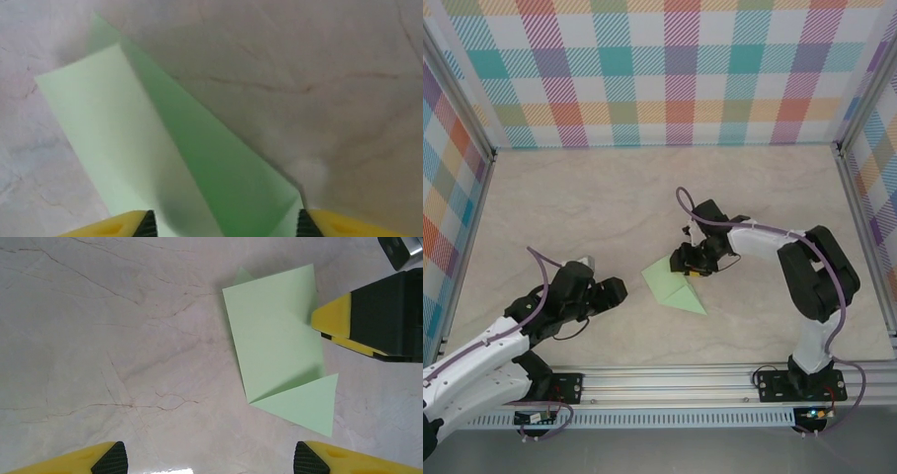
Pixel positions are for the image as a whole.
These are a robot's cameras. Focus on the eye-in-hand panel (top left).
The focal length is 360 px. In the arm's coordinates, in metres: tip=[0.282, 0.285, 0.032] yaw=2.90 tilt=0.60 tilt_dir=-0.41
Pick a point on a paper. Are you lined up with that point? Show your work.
Paper: at (207, 174)
Spot straight below the gripper: (259, 193)
Error right in the picture: about -0.017 m
Error up in the picture: about 0.002 m
Picture right, in the arm's axes = (cos(yaw), sin(yaw)) = (cos(2.90), sin(2.90)) = (-0.971, 0.239)
Picture up, in the arm's axes = (-sin(yaw), cos(yaw)) = (-0.239, -0.971)
Move = error right * picture right + error up * picture up = -0.017 * (-0.971, 0.239) + 0.002 * (-0.239, -0.971) = (0.016, -0.006) m
Goal = tip + move = (0.282, 0.285) + (0.016, -0.006) = (0.298, 0.279) m
Length of the move = sqrt(0.016^2 + (-0.006)^2) = 0.017 m
Lined up (within 0.02 m)? 0.017 < 0.02, so yes
